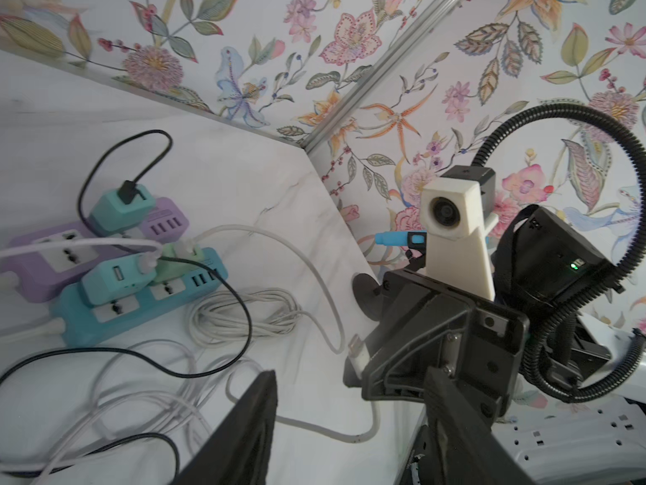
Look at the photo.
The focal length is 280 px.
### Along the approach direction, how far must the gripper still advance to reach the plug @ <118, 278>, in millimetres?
132 millimetres

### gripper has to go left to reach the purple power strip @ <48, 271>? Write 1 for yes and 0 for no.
1

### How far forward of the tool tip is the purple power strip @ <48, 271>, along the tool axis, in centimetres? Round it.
14 centimetres

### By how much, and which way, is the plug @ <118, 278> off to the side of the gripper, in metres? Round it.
left 0.20 metres

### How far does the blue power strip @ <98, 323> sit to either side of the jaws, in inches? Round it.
left 9 inches

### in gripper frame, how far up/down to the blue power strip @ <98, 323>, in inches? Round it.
down 4 inches

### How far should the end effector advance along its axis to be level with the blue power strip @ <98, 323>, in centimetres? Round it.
12 centimetres

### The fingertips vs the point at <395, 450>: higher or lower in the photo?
higher

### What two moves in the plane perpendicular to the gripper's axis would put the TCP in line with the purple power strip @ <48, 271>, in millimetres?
left 260 millimetres / down 52 millimetres

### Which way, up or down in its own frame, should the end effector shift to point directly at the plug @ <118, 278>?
down

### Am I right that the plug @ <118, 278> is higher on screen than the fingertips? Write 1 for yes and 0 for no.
1

